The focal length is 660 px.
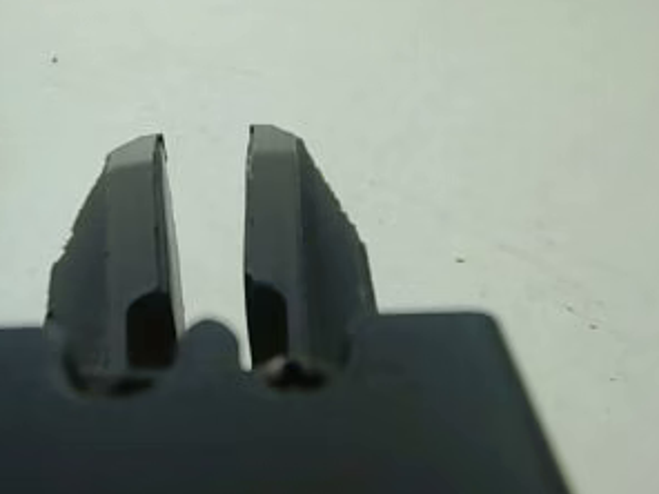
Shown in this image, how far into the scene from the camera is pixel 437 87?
32.3 centimetres

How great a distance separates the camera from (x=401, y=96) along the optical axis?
311 millimetres

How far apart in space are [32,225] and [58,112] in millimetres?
61

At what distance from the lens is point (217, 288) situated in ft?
0.70

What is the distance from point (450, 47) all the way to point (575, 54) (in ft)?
0.24

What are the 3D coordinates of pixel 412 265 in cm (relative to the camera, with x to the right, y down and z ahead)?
(2.9, 0.6, 24.3)

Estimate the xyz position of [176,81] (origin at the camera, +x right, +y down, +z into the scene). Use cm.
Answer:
(-6.6, -7.3, 27.9)

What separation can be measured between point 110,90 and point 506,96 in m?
0.19

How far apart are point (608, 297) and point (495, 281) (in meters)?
0.04

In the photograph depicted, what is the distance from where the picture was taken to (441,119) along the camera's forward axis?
30.7 centimetres

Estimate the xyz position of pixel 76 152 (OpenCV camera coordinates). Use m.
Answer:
(-0.095, -0.035, 0.236)

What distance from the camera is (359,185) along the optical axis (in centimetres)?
26.2

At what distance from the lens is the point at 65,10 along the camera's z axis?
0.971 ft

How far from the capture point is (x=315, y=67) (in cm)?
31.1

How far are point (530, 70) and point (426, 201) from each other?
0.13 meters

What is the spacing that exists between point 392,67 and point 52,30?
165 millimetres

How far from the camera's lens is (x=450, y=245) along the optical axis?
25.4 centimetres

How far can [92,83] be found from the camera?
264 mm
